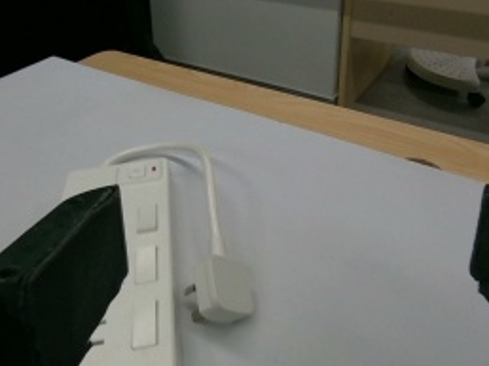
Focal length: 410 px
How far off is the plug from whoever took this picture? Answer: 24.2 cm
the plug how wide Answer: 4.1 cm
